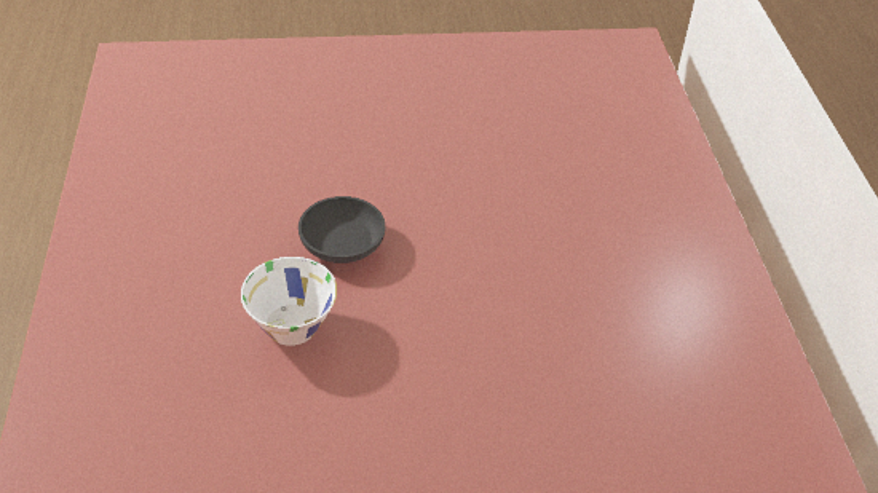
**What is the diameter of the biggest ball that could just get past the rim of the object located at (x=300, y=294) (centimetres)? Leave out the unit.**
9.2

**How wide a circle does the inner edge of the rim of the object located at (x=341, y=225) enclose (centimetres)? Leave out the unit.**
8.9

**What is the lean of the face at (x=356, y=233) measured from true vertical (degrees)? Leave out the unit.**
90

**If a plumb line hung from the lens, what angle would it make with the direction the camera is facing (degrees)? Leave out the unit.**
45

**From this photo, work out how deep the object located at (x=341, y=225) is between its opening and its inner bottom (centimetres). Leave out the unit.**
2.1

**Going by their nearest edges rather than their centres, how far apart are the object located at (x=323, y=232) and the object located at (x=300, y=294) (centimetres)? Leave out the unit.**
3.9

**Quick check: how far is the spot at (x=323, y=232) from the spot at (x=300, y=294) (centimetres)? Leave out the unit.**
10.1

